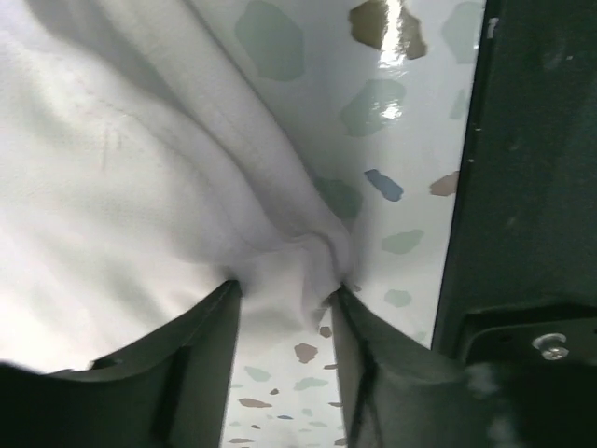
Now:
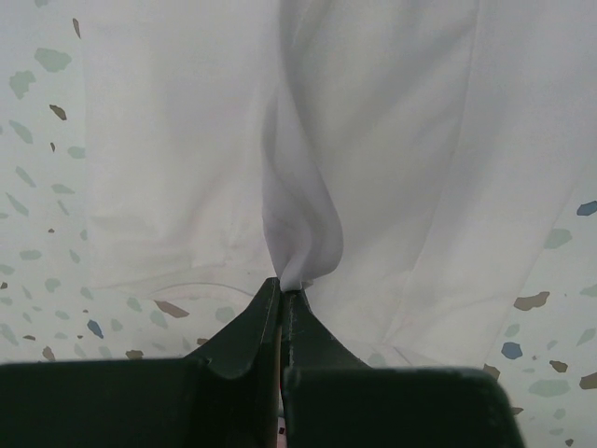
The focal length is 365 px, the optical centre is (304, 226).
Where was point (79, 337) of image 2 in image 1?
out of view
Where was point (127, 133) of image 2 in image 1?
out of view
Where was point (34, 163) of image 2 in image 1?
out of view
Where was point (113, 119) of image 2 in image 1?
out of view
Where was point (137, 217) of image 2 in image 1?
out of view
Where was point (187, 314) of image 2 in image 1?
out of view
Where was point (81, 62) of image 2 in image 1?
out of view
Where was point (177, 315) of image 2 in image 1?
out of view
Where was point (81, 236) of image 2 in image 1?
out of view
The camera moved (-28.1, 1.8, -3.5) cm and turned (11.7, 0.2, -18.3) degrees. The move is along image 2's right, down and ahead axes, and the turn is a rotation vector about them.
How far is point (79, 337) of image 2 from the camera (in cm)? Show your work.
Same point in image 1: out of view, so can't triangulate
Depth ≈ 29.8 cm
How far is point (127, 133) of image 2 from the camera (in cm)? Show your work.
Same point in image 1: out of view, so can't triangulate
Depth ≈ 19.8 cm
